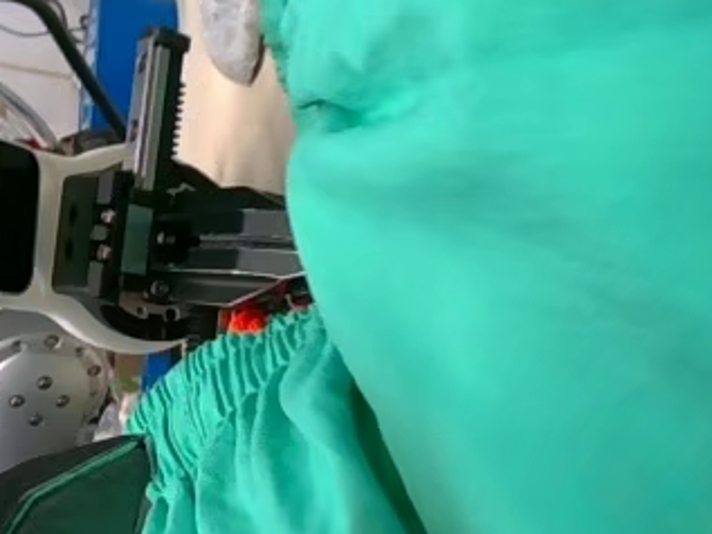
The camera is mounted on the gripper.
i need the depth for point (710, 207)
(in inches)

2.8 in

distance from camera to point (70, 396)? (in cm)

33.3 cm

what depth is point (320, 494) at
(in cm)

11.4 cm

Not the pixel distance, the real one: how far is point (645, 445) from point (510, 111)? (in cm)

3.3 cm

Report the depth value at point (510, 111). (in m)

0.082 m

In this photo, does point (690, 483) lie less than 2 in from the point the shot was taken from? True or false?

false

